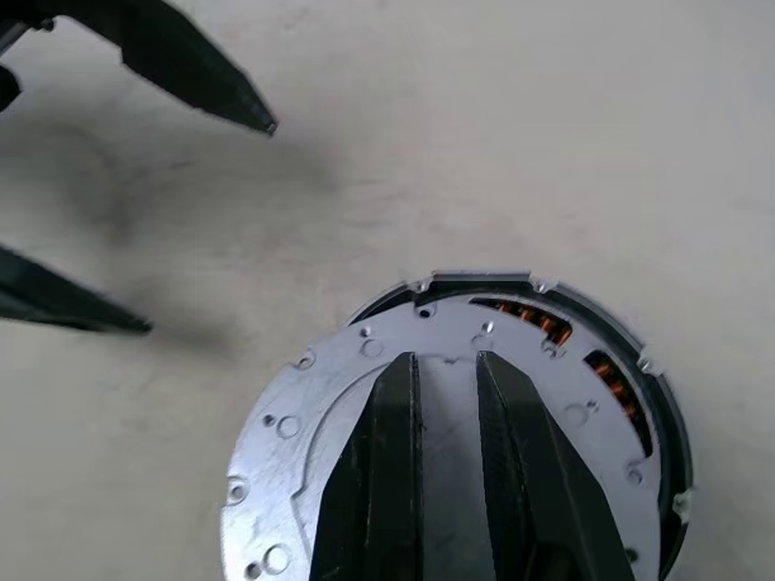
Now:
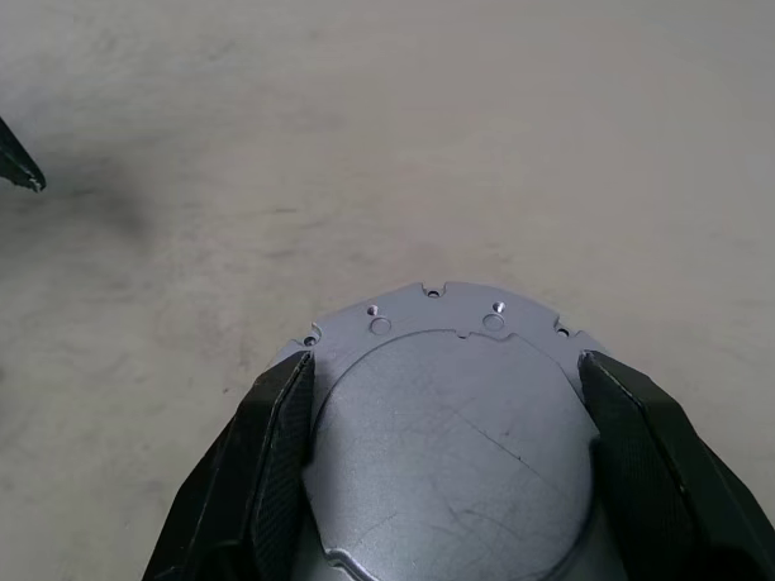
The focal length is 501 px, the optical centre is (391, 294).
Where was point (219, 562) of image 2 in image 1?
on the gripper
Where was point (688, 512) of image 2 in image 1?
on the gripper
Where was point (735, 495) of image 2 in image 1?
on the gripper
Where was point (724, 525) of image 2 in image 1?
on the gripper
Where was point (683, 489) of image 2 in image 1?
on the gripper
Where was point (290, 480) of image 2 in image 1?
on the gripper
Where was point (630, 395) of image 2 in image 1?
on the gripper
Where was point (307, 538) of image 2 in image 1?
on the gripper
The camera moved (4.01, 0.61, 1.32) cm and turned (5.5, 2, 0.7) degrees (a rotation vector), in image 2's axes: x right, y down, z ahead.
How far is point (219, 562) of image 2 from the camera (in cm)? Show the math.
Same point in image 1: it moves with the camera, so can't triangulate
Depth ≈ 6.0 cm
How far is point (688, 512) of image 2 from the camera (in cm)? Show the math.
Same point in image 1: it moves with the camera, so can't triangulate
Depth ≈ 6.3 cm
